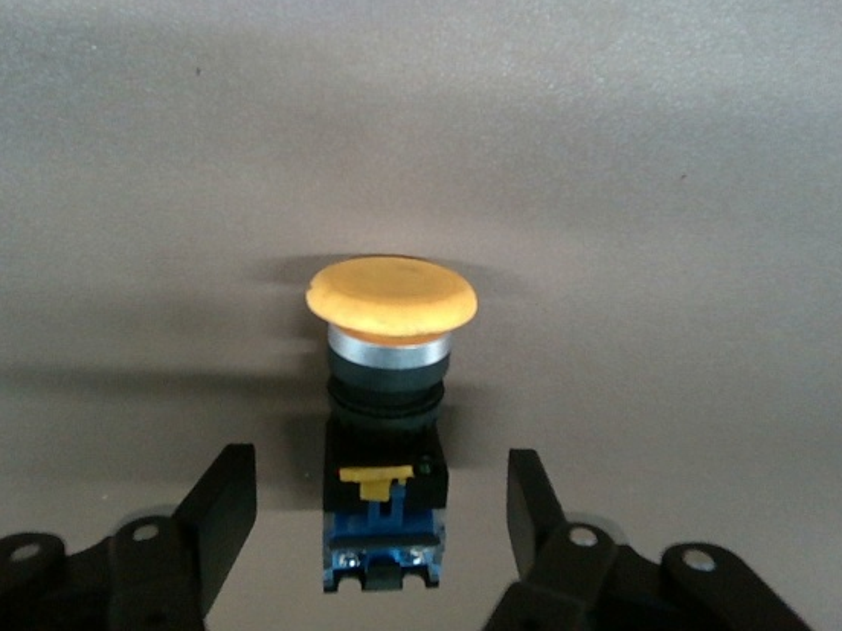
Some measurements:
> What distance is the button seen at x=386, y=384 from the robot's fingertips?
5.2 centimetres
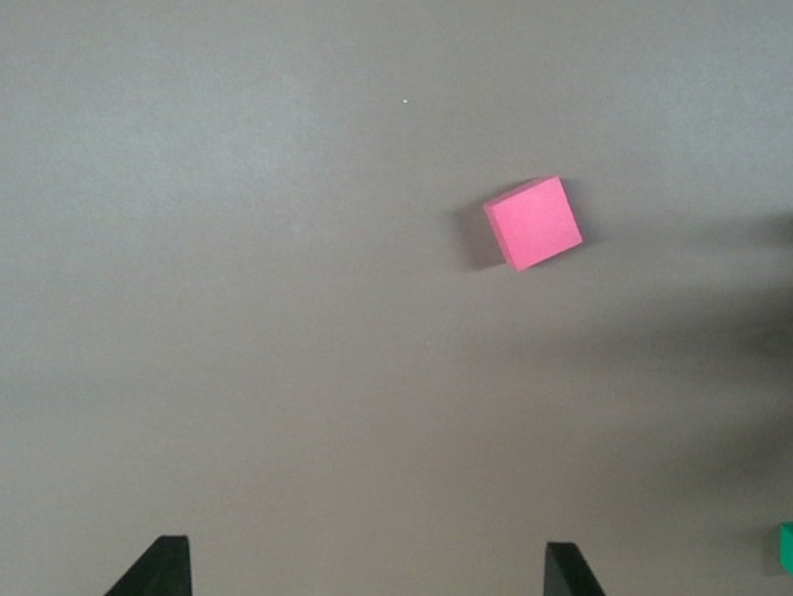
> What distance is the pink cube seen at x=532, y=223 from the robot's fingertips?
38.9 centimetres
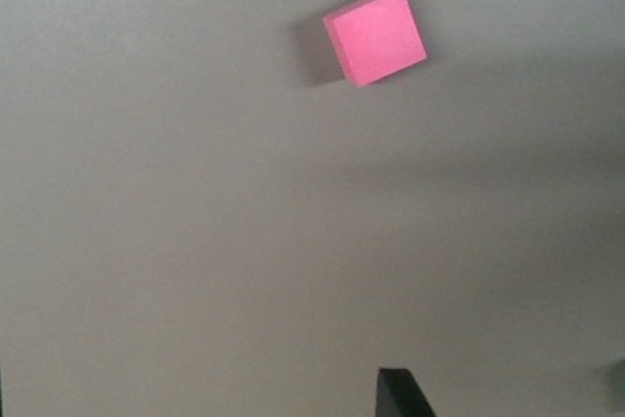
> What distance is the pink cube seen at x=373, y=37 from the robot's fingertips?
39.8 centimetres
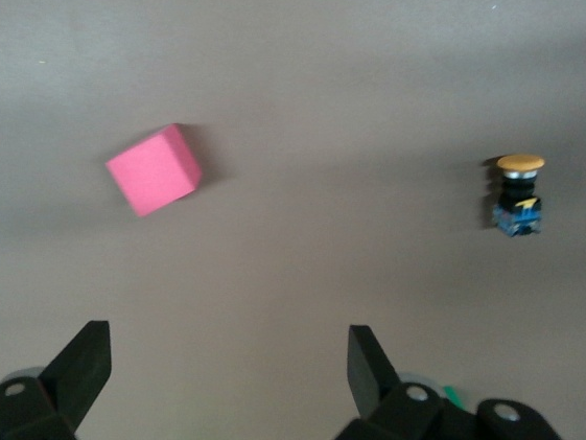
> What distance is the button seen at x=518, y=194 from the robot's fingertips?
36.6 centimetres
